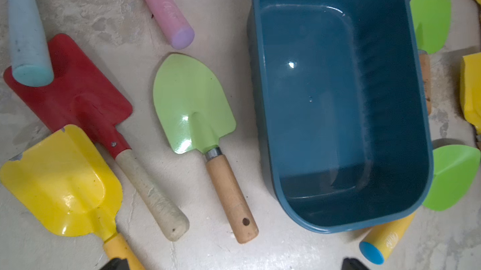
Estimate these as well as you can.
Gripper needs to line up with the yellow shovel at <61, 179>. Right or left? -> left
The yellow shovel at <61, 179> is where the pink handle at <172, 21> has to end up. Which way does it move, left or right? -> left
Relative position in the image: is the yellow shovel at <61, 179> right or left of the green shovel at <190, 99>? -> left
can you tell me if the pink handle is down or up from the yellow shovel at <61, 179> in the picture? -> up
